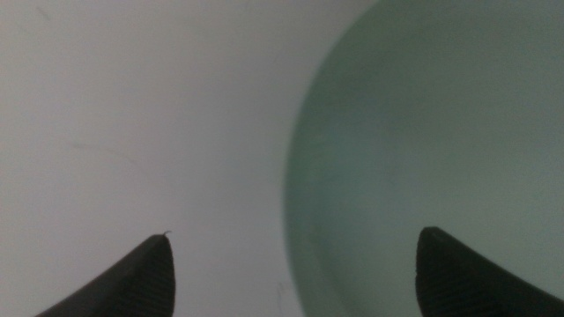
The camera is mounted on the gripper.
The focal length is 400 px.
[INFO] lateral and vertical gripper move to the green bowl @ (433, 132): 6 centimeters right; 2 centimeters up
